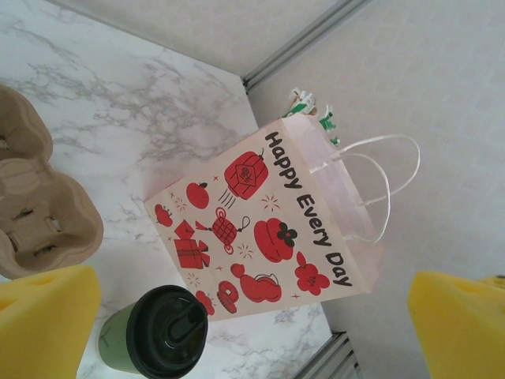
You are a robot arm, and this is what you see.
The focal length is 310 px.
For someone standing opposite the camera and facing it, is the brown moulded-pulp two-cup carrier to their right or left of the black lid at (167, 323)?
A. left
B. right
B
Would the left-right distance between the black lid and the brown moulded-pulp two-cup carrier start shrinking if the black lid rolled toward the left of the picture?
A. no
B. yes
B
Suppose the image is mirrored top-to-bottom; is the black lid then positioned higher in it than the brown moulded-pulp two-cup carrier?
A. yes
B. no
A
